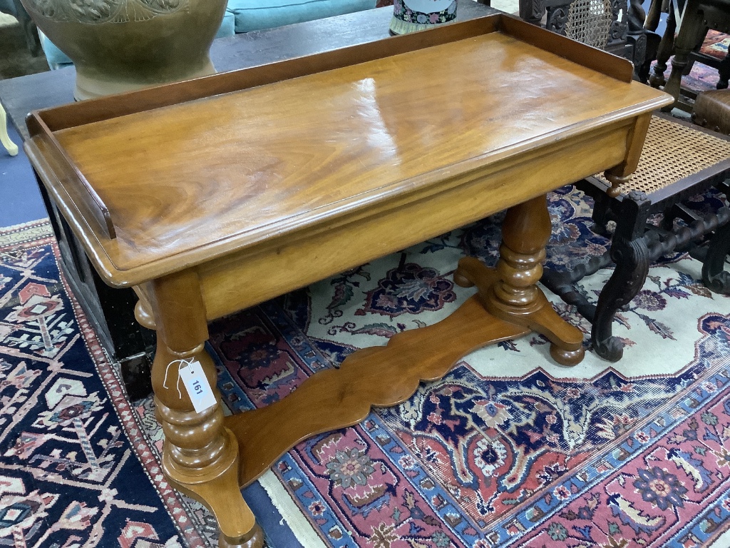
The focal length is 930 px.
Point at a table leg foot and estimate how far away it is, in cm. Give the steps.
Location: (524, 280)
Edge pixels: (505, 217), (564, 364)
Span in pixels = √((564 − 505)² + (364 − 217)²) = 158 px
Real span ≈ 40.6 cm
Distance from the camera = focal length × real span ÷ span in pixels = 930 × 40.6 ÷ 158 = 239.0 cm
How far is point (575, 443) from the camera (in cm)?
217.2
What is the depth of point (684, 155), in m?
2.367
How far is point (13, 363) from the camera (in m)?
2.373
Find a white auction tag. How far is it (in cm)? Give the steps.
Location: (197, 386)
Edge pixels: (188, 363), (206, 408)
Span in pixels = √((206 − 188)² + (408 − 363)²) = 48 px
Real span ≈ 9.6 cm
Distance from the camera = focal length × real span ÷ span in pixels = 930 × 9.6 ÷ 48 = 186.0 cm
